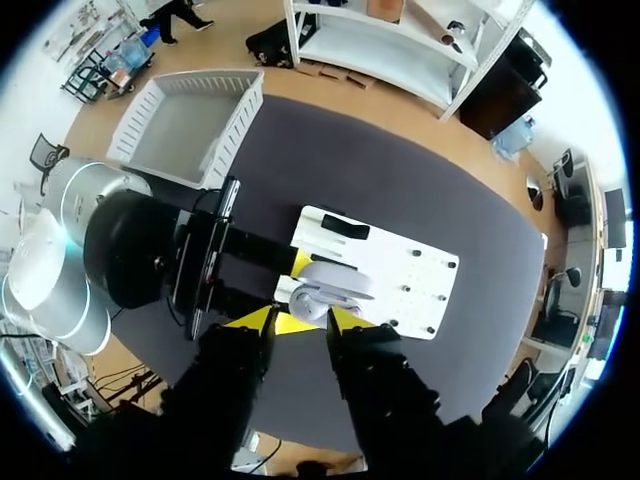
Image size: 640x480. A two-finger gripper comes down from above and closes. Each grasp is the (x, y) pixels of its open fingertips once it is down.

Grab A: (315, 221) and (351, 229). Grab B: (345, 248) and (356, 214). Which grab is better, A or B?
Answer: B

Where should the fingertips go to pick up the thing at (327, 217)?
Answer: [[339, 242], [347, 215]]

